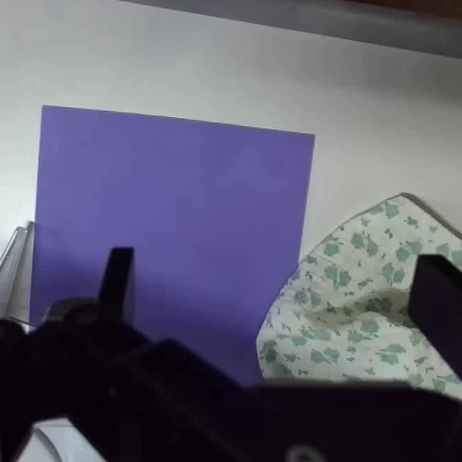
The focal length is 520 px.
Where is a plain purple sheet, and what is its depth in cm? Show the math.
Pixel: (169, 195)
Edges: (35, 229), (297, 260)
Size in pixels = √((297 − 35)² + (260 − 229)²) = 264 px
Physical size ≈ 25.4 cm
Distance = focal length × physical size ÷ size in pixels = 520 × 25.4 ÷ 264 = 50.0 cm
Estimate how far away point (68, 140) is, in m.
0.488
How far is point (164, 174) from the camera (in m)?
0.484
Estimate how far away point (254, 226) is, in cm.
48.3
